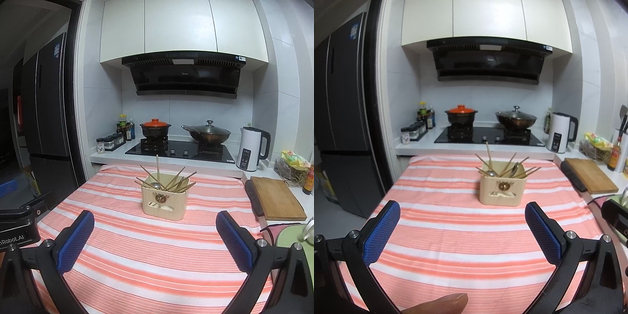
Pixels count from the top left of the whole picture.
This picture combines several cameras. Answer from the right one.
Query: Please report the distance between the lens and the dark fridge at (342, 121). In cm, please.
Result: Looks like 76.8 cm.
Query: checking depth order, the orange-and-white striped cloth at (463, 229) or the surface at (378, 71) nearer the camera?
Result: Looks like the orange-and-white striped cloth at (463, 229).
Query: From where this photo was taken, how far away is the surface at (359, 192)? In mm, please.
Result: Around 1025 mm.
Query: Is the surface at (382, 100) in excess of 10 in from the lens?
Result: Yes.
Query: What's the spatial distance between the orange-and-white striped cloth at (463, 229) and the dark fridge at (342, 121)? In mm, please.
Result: Around 1094 mm, point to point.
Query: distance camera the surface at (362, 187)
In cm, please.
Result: It's 98.7 cm away.
